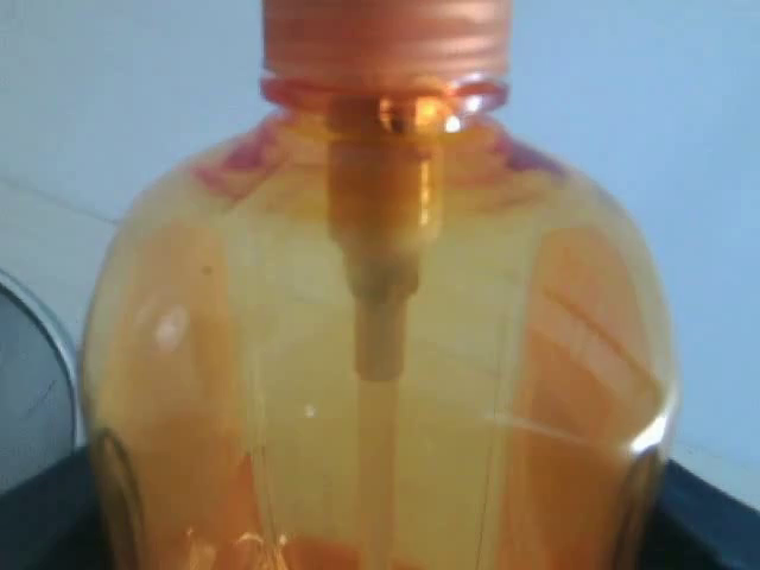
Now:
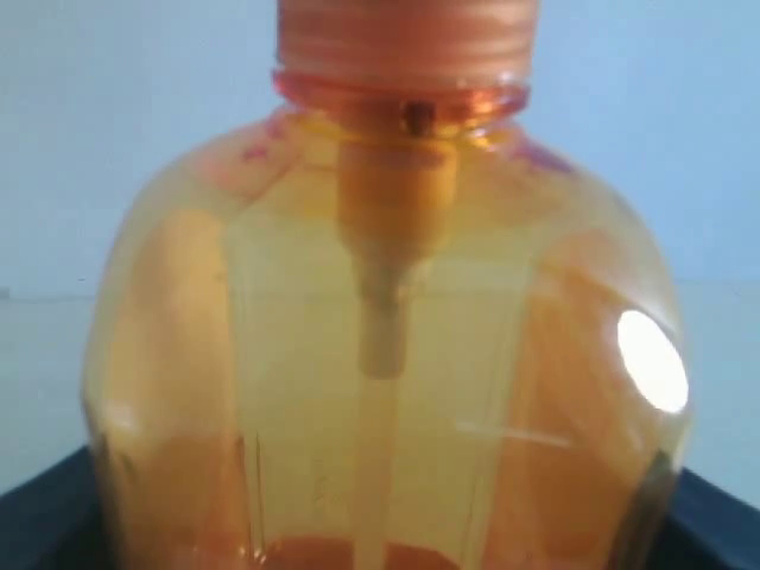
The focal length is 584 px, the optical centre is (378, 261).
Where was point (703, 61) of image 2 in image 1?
out of view
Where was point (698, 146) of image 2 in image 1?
out of view
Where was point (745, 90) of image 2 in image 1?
out of view
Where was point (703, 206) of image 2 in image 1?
out of view
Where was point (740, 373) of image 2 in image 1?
out of view
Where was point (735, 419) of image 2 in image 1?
out of view
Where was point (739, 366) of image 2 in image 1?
out of view
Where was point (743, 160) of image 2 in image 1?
out of view
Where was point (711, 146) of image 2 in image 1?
out of view
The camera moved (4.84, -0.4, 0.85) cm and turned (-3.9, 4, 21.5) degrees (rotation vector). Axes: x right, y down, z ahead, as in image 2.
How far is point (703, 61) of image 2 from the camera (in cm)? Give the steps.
Match in image 1: out of view, so can't triangulate
Estimated depth ≈ 43.8 cm
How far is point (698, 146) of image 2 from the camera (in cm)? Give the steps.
Match in image 1: out of view, so can't triangulate
Estimated depth ≈ 47.9 cm
